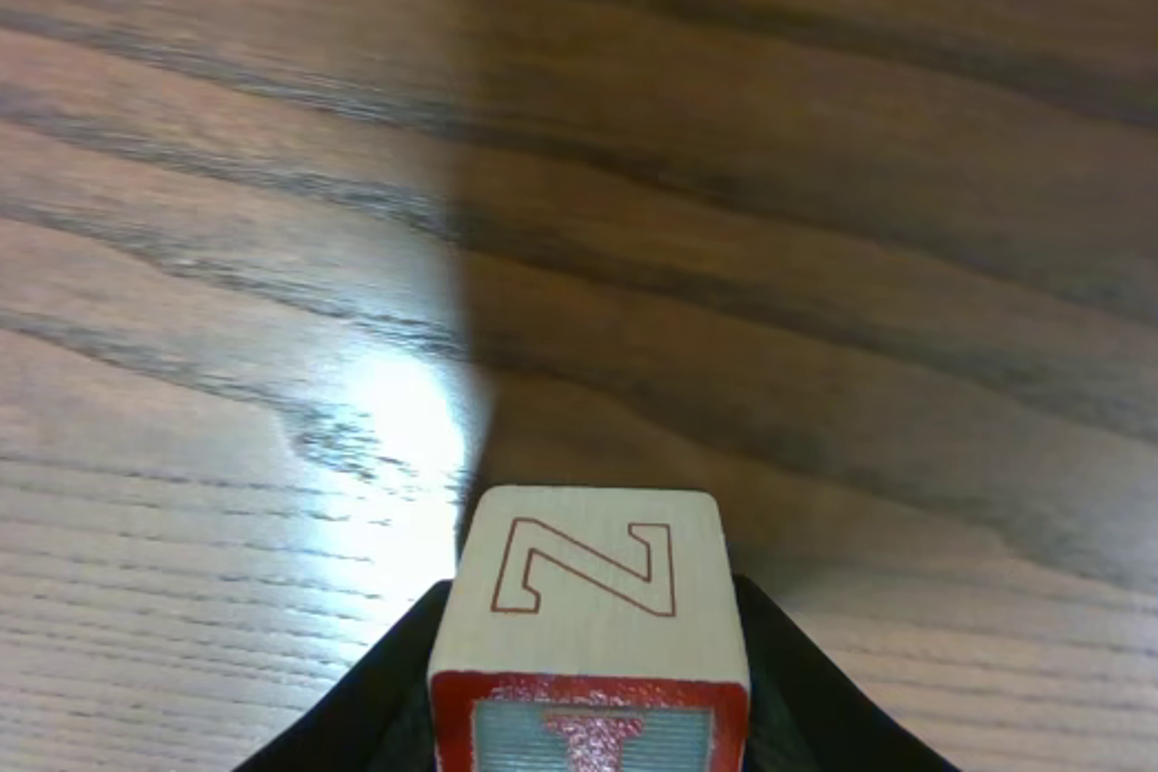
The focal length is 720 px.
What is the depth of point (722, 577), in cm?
7.8
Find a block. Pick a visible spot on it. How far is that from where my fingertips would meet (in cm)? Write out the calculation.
Where the fingertips would meet: pixel (579, 634), depth ≈ 9.5 cm
Block: pixel (591, 675), depth ≈ 6.7 cm
Forward = object depth - fingertip depth = 6.7 - 9.5 = -2.8 cm
Right of the fingertips ≈ 0.1 cm
Down from the fingertips ≈ -0.6 cm
Straight-line distance = √(forward² + right² + down²) = √((-2.8)² + 0.1² + (-0.6)²) = 2.9 cm
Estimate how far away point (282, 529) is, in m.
0.10
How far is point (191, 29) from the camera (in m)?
0.07
